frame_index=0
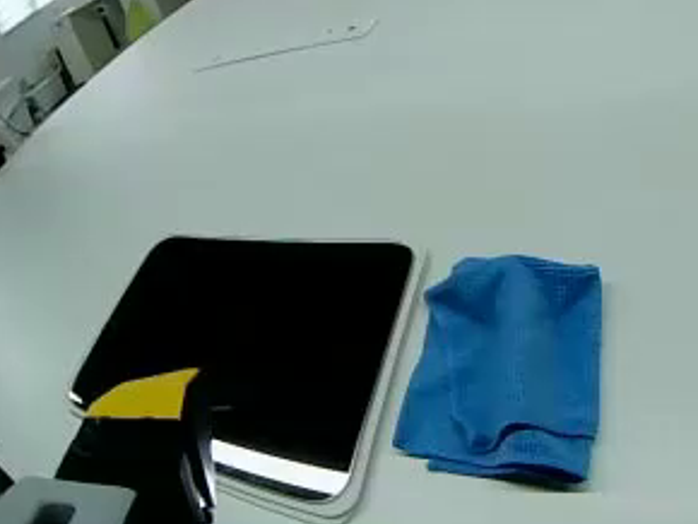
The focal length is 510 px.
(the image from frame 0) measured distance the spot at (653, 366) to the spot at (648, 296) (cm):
4.1
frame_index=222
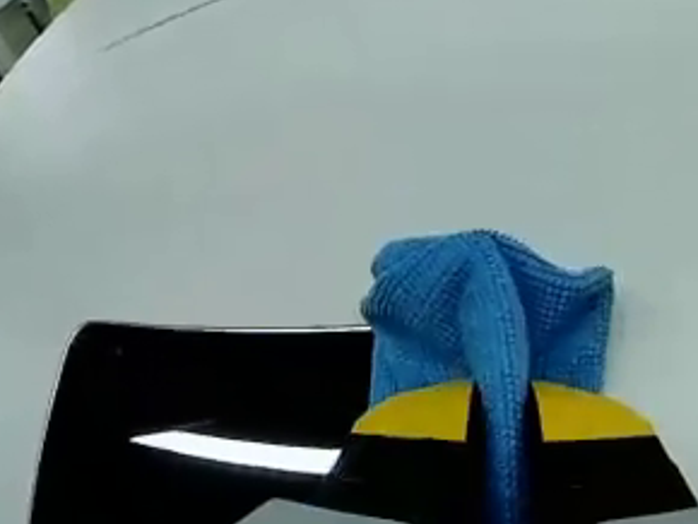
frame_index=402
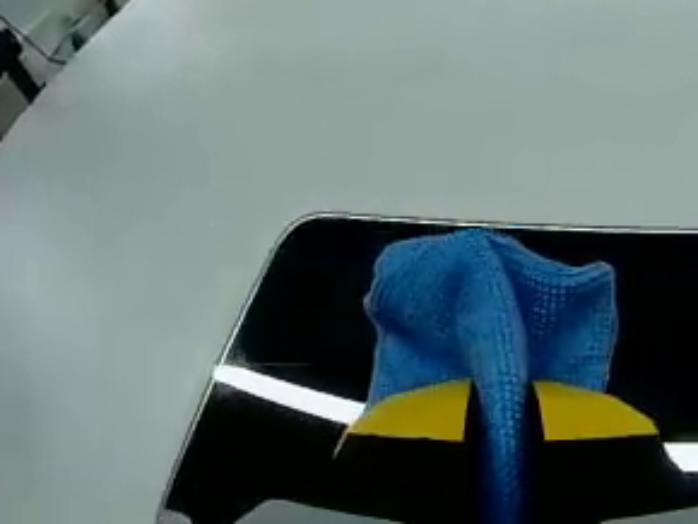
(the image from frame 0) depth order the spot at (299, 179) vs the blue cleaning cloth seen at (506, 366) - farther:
spot at (299, 179)
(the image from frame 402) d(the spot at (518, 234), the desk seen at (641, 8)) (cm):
15.8
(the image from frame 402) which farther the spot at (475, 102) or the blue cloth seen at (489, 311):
spot at (475, 102)
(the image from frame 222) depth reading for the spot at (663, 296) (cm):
13.7
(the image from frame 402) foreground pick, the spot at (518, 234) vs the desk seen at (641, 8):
spot at (518, 234)
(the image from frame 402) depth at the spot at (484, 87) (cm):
22.2
